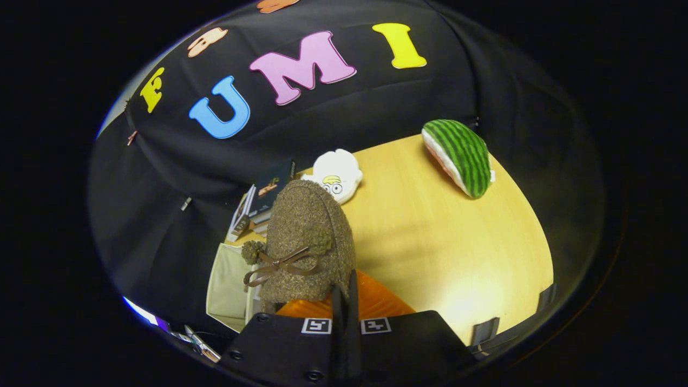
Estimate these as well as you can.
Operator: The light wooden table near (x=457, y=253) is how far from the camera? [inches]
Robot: Maybe 11.9 inches.
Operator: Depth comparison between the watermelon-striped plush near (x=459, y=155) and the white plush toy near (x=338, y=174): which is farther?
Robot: My answer is the white plush toy.
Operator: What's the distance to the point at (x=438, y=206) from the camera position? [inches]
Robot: I'd estimate 15.9 inches.
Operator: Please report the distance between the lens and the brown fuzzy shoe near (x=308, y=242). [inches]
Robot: 5.0 inches or so.
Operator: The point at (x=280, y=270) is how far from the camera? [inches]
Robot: About 4.4 inches from the camera.
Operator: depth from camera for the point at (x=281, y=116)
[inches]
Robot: 26.5 inches from the camera.
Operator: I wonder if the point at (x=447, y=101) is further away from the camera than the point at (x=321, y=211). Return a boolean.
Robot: true
